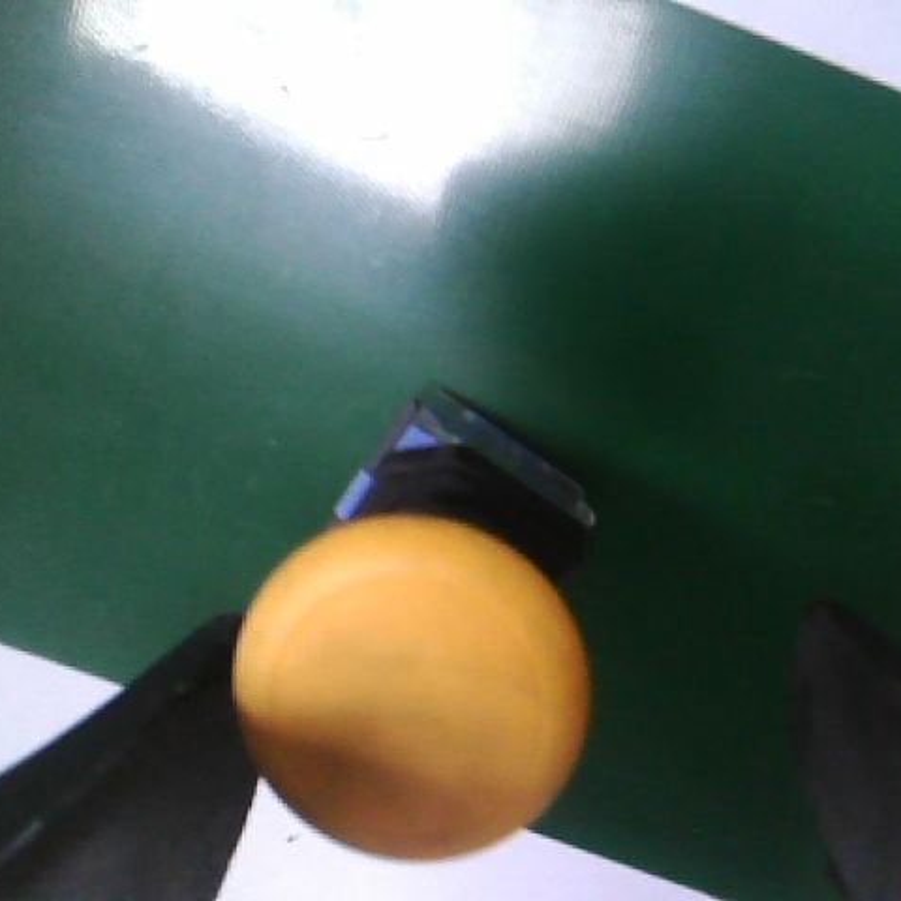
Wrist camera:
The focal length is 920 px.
Operator: how wide would u say the yellow button is
Robot: 3.5 cm
Operator: what is distance of the yellow button to the camera
Robot: 8.9 cm
